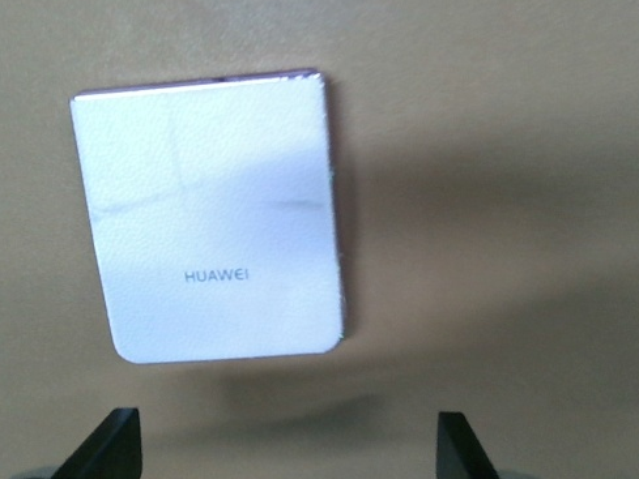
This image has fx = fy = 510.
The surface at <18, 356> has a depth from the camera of 18.5 centimetres.
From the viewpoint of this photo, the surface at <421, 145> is 15.7 centimetres away.
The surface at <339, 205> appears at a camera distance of 16.3 centimetres.
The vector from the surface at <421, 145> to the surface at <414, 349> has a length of 6.8 centimetres.
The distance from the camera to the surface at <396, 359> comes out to 17.3 centimetres.
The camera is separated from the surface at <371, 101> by 15.5 centimetres.
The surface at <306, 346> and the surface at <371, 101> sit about 7.8 centimetres from each other.
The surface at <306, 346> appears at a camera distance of 15.7 centimetres.
